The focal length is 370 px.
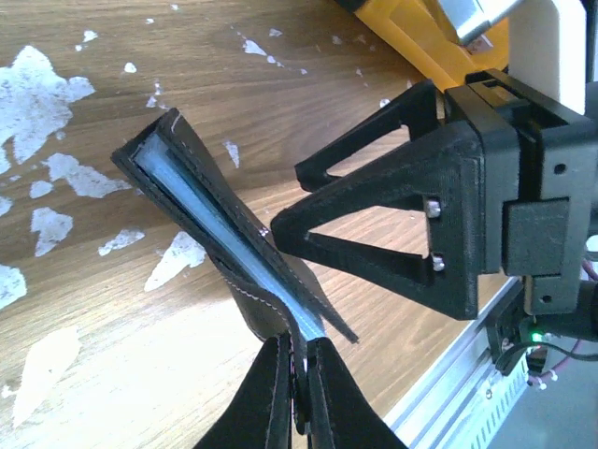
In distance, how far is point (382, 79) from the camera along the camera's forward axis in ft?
0.861

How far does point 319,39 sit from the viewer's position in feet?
0.738

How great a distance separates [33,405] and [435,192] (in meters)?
0.164

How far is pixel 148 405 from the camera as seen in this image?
0.163 m

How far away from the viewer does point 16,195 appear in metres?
0.134

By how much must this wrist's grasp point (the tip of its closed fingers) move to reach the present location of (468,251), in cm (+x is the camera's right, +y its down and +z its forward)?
(5.2, -2.7, 1.8)

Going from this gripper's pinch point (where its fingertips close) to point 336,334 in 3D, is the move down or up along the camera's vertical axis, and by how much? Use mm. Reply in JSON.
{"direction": "down", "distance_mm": 34}

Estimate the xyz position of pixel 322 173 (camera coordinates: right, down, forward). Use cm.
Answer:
(1.3, -2.9, 19.1)

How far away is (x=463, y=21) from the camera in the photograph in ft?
0.356

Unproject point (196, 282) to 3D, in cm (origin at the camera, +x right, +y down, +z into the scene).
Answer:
(-4.9, 2.6, 17.7)

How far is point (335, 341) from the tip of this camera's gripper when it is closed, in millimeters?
147

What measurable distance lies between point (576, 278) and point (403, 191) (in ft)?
0.193

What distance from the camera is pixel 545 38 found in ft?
0.374

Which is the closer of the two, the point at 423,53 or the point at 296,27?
the point at 296,27

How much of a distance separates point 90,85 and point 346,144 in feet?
0.377

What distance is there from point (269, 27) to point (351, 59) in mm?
66

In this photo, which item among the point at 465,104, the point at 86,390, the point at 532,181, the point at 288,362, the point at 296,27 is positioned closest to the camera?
the point at 288,362

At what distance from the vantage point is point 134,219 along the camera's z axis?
0.159 meters

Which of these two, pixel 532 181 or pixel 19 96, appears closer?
pixel 532 181

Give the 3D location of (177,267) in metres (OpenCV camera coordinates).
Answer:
(-0.056, 0.018, 0.172)

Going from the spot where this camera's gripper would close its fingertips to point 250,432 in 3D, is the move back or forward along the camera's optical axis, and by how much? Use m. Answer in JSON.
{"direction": "back", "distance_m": 0.041}

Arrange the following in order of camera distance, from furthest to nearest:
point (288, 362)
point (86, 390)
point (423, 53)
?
1. point (423, 53)
2. point (86, 390)
3. point (288, 362)

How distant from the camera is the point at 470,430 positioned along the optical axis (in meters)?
0.341

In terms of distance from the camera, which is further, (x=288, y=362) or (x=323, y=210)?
(x=323, y=210)

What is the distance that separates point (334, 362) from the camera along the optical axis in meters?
0.076

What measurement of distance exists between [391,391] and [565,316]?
22.7cm

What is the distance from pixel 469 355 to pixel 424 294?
26.0 centimetres
